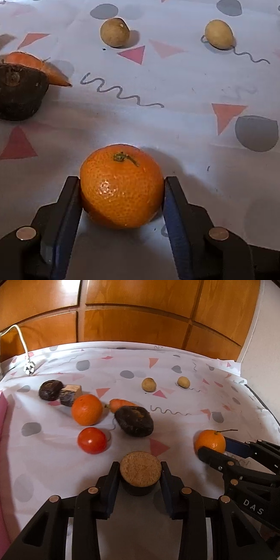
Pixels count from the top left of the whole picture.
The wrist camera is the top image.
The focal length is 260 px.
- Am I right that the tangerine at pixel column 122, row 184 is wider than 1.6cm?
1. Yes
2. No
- 1.
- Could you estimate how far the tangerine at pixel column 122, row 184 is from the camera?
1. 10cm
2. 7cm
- 1.
